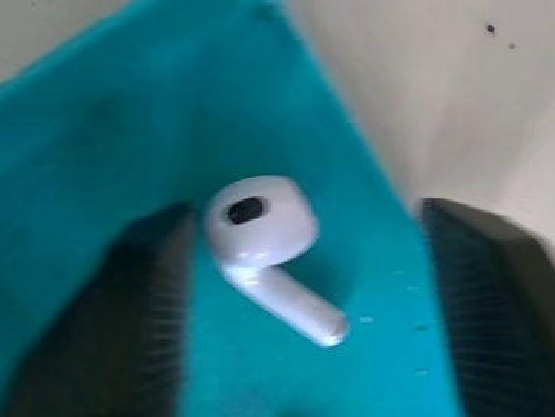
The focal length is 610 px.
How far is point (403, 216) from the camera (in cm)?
11.1
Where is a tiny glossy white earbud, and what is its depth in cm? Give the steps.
Location: (261, 239)
Edges: (248, 178), (289, 325)
Span in pixels = sqrt((289 - 248)**2 + (325 - 178)**2) = 153 px
Real span ~ 2.5 cm
Distance from the camera = focal length * real span / span in pixels = 610 * 2.5 / 153 = 10.0 cm
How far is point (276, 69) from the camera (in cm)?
10.6
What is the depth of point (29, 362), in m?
0.068
